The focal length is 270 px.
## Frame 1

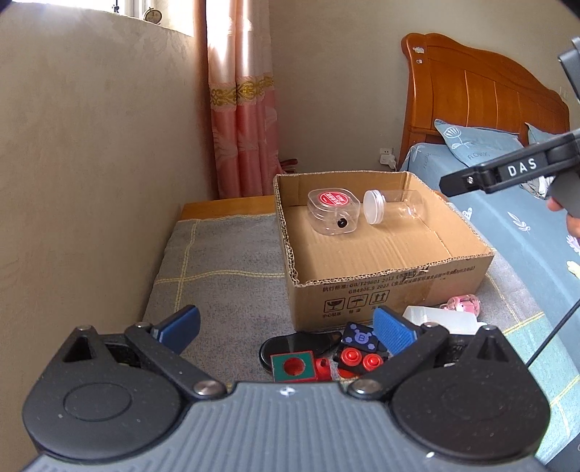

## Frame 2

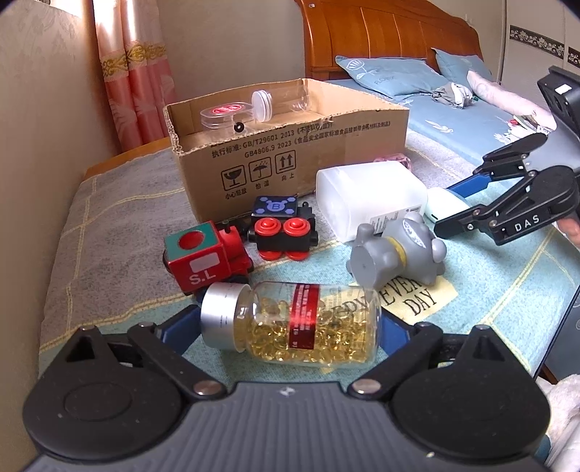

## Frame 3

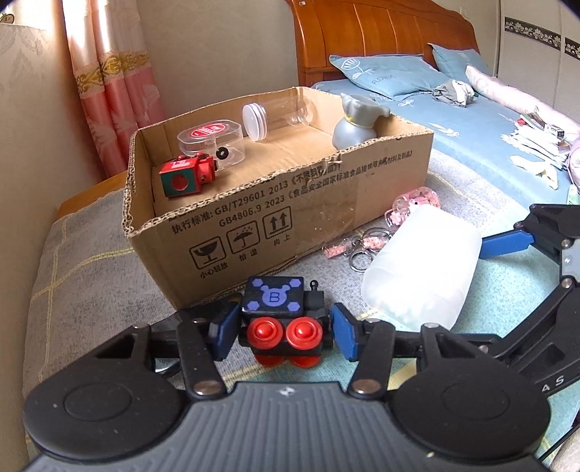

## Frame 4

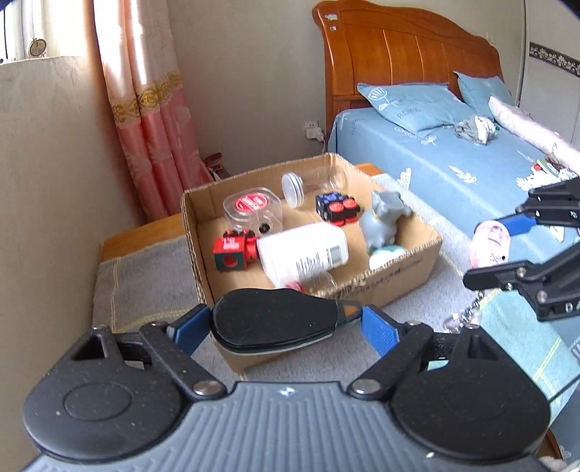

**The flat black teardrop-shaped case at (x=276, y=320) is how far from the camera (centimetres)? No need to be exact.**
14

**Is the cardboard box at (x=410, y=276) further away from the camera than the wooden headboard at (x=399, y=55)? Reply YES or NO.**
NO

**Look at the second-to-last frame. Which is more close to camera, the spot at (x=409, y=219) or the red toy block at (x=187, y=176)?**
spot at (x=409, y=219)

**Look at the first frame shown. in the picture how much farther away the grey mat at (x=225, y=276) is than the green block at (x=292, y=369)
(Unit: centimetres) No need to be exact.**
14

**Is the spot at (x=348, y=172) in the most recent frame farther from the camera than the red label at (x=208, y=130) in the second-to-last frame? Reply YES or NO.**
YES

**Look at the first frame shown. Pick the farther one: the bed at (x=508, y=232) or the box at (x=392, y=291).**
bed

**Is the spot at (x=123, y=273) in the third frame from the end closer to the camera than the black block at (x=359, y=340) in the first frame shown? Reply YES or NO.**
YES

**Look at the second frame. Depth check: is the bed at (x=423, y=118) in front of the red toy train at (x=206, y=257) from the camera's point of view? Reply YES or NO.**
NO

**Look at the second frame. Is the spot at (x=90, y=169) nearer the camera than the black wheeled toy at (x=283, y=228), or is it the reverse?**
black wheeled toy at (x=283, y=228)

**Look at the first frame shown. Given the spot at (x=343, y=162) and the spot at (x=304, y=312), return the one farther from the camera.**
spot at (x=343, y=162)

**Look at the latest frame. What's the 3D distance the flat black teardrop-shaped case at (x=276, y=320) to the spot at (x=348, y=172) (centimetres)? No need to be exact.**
32

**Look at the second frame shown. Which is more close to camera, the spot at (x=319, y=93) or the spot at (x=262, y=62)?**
spot at (x=319, y=93)

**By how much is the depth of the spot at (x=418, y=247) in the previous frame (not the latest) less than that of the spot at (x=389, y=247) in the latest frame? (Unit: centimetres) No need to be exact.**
15

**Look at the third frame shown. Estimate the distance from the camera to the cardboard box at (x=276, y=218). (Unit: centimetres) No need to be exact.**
17

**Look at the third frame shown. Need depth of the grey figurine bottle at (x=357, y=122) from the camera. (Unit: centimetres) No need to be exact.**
24

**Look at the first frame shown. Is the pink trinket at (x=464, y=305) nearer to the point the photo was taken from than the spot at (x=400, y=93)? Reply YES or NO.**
YES

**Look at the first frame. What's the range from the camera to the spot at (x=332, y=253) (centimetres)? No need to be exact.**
35

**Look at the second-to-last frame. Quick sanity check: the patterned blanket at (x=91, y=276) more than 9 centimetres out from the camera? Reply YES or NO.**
YES

